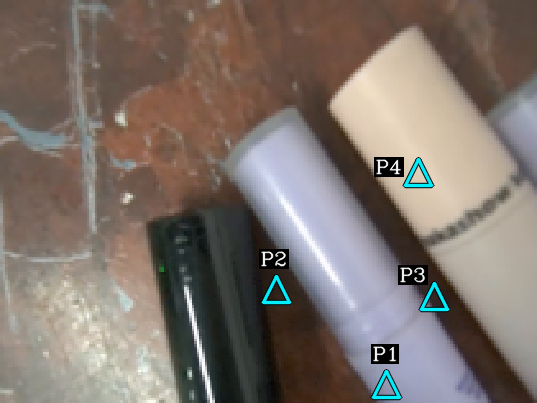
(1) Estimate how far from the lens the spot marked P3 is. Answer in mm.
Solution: about 87 millimeters
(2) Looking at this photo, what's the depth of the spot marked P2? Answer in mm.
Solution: about 91 millimeters
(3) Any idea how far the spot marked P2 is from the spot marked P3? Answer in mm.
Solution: about 32 millimeters
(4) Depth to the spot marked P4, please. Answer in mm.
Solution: about 72 millimeters
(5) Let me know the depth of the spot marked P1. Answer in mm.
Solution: about 74 millimeters
